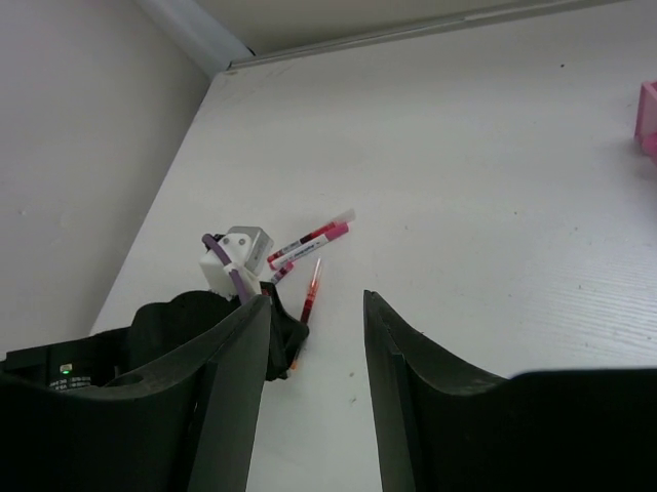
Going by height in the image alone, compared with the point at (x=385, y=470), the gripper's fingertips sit higher.
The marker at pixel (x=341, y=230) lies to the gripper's right.
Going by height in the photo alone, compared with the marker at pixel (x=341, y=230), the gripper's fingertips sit lower.
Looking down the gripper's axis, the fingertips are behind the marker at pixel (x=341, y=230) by 27.2 centimetres.
